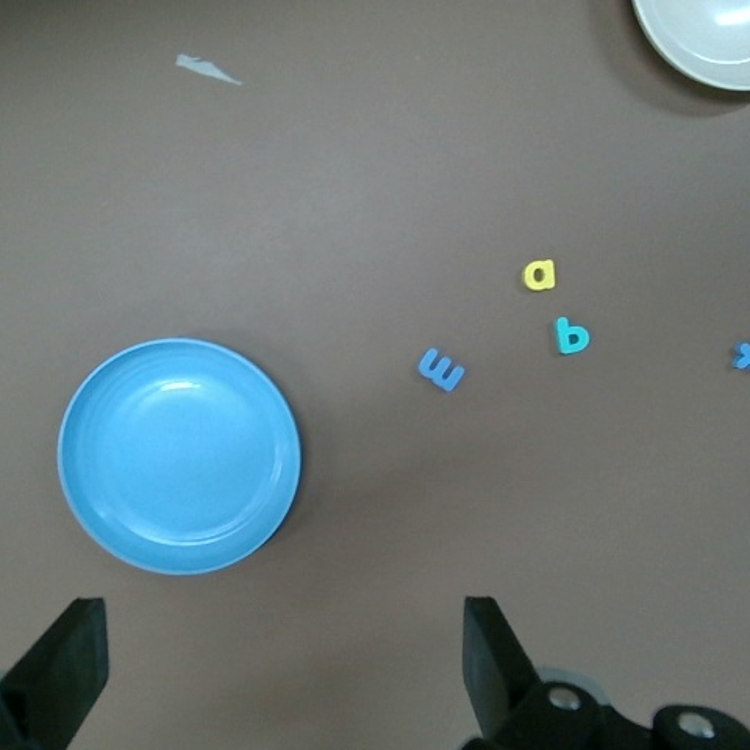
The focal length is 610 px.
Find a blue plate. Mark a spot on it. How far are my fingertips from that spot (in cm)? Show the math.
Where the fingertips would meet: pixel (287, 610), depth ~ 16.4 cm
Blue plate: pixel (180, 441), depth ~ 51.1 cm
Forward = object depth - fingertip depth = 51.1 - 16.4 = 34.7 cm
Right of the fingertips ~ -11.2 cm
Down from the fingertips ~ -1.2 cm
Distance = sqrt(forward**2 + right**2 + down**2) = sqrt(34.7**2 + (-11.2)**2 + (-1.2)**2) = 36.5 cm
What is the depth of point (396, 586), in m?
0.536
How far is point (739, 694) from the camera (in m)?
0.556
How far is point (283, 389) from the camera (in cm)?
51.6
